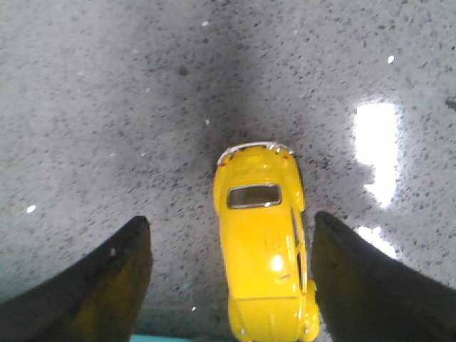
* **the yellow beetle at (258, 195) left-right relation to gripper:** right
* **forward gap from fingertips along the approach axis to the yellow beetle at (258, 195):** 48mm
